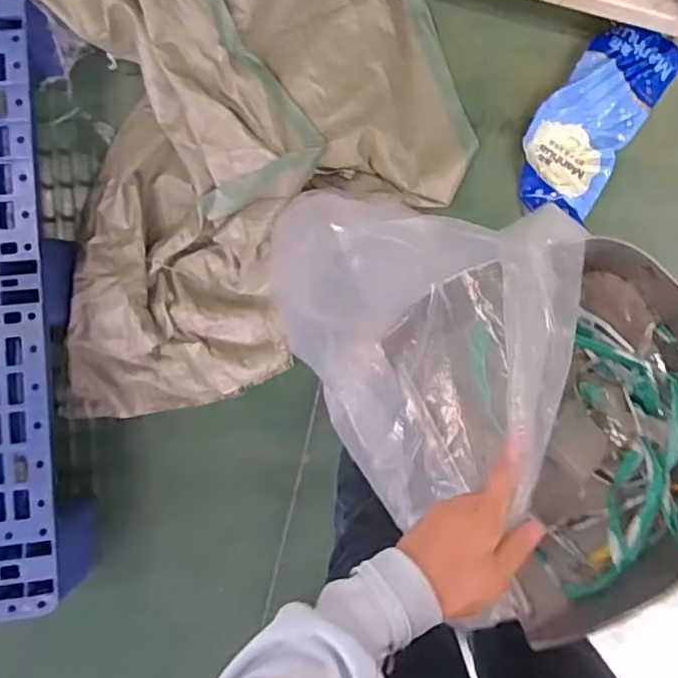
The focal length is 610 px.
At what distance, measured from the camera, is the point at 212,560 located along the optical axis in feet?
4.294

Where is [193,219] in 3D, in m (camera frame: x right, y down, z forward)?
(-0.262, -0.230, 1.188)

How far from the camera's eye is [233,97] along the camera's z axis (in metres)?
1.100

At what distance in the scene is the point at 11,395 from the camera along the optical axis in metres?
1.136

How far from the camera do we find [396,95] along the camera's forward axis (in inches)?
43.15

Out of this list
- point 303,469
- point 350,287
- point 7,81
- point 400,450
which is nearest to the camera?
point 400,450

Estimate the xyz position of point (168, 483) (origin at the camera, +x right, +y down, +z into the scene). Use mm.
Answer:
(-312, 265, 1298)

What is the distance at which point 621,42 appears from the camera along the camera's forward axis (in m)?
1.086

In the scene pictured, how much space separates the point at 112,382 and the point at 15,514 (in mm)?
251

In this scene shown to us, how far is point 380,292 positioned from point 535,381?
280 millimetres

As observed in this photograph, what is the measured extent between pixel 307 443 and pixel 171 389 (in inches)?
10.98

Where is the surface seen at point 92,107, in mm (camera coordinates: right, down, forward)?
(-458, -448, 1211)

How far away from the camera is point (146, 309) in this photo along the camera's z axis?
121.1cm

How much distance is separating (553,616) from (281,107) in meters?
0.923

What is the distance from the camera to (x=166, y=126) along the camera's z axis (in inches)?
44.98

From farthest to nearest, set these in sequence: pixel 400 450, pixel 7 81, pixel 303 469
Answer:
pixel 303 469 > pixel 7 81 > pixel 400 450

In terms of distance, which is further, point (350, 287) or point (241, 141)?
point (241, 141)

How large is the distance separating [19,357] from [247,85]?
0.595 m

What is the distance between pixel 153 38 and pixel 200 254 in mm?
388

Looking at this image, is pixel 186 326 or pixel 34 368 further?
pixel 186 326

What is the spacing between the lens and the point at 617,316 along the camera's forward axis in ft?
1.817

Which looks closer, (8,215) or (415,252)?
(415,252)

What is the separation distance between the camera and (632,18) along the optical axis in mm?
998
